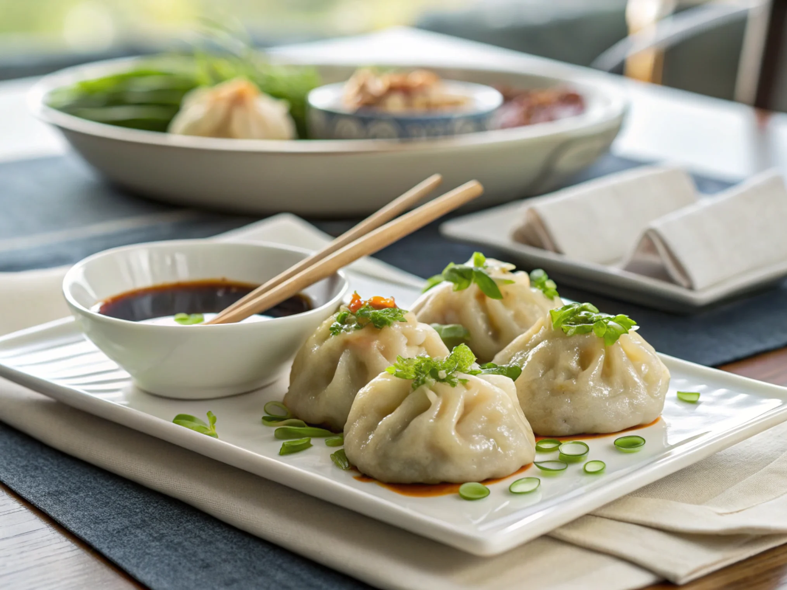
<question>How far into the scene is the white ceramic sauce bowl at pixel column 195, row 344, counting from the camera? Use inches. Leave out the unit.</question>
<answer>20.6</answer>
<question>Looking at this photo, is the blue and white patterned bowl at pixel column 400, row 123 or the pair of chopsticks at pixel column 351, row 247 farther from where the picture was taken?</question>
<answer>blue and white patterned bowl</answer>
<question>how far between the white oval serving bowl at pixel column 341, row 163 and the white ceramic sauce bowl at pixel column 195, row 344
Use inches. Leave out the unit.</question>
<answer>8.9</answer>
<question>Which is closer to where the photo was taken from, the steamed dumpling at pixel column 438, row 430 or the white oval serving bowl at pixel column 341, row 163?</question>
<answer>steamed dumpling</answer>
